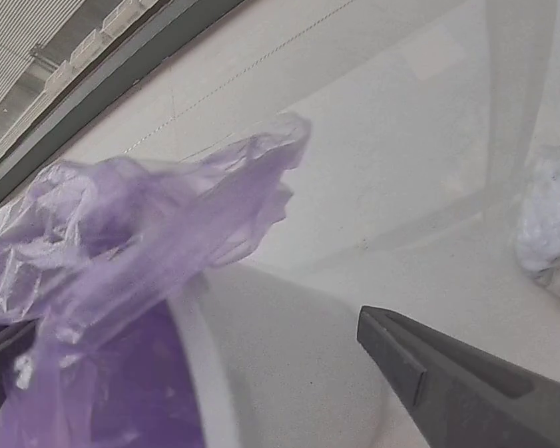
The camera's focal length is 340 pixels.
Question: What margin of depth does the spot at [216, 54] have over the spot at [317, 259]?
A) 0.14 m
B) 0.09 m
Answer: A

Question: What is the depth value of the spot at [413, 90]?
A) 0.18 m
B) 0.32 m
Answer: B

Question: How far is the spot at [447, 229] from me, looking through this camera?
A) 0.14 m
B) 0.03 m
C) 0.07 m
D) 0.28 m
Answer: D

